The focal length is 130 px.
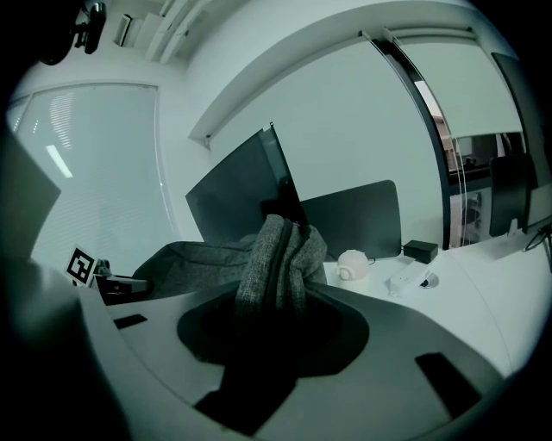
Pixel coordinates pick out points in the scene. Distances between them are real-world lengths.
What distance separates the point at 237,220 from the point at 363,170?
527 mm

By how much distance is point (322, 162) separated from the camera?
0.537m

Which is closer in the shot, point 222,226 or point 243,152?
point 243,152

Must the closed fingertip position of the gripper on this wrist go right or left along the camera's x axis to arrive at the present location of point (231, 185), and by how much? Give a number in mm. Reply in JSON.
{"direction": "left", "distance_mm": 131}

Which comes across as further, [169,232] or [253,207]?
[169,232]

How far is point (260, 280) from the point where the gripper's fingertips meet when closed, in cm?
2.7

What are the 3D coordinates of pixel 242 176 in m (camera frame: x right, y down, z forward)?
(-0.093, -0.121, 0.350)

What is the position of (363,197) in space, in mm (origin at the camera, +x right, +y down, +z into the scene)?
(247, -60, 325)

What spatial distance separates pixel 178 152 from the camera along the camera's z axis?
0.780 meters

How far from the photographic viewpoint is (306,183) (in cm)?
60.2

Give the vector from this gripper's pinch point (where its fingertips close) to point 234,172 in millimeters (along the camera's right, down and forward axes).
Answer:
(-117, -190, 257)

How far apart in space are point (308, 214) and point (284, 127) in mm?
476

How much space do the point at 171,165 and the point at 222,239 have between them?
28.22 inches

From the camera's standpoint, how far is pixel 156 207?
0.663 metres

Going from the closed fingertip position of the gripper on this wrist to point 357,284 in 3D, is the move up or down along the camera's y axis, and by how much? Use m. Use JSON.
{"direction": "down", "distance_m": 0.075}

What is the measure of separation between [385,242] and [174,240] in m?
1.082

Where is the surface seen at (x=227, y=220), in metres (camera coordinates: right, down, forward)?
(-0.181, 0.007, 0.467)

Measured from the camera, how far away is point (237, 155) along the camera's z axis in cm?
33.7

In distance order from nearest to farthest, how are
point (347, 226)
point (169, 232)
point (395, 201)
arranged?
point (395, 201) < point (347, 226) < point (169, 232)

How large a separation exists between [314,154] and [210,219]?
55.2 cm

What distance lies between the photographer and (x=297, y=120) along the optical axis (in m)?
0.538

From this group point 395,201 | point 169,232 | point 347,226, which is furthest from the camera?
point 169,232

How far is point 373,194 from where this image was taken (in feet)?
1.009

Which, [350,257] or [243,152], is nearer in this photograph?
[350,257]

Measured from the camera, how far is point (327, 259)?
45.1cm

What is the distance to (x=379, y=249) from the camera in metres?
0.336

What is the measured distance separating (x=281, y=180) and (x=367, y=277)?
0.279 metres
